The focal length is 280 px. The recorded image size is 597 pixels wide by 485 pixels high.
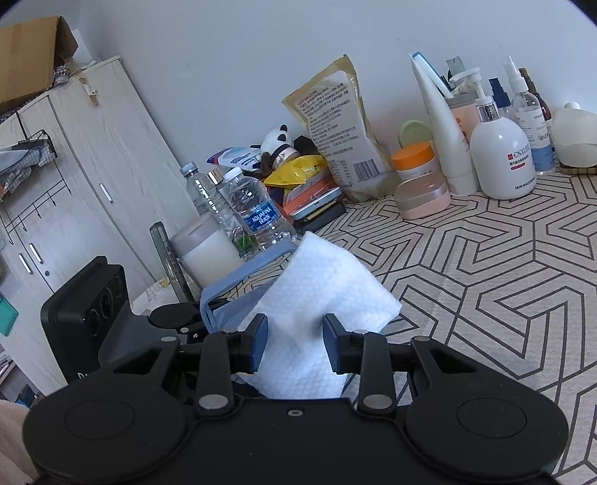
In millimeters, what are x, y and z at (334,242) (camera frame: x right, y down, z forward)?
(52, -24, 390)

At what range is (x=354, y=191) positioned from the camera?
0.445 meters

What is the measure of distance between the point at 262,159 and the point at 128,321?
451 mm

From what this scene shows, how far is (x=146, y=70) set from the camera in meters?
0.824

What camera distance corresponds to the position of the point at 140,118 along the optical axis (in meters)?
0.957

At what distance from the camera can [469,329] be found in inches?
6.23

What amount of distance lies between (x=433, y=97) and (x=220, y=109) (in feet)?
2.258

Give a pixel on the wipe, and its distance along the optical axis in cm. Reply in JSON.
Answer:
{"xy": [320, 298], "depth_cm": 14.3}

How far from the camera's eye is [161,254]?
411 millimetres

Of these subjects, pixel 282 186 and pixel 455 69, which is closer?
pixel 455 69

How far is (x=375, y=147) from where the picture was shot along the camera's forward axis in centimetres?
37.7

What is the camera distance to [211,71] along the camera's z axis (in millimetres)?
661

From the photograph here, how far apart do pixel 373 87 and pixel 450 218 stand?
31.2cm

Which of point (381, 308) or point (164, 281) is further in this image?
point (164, 281)

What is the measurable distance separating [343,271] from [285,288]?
32 mm

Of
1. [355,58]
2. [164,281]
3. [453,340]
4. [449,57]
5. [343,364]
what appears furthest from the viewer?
[164,281]

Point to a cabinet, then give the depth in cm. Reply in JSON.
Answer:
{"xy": [86, 179], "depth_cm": 82.2}

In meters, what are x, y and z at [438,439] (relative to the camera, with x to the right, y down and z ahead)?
(0.028, 0.036, 0.042)

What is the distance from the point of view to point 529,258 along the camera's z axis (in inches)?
6.51
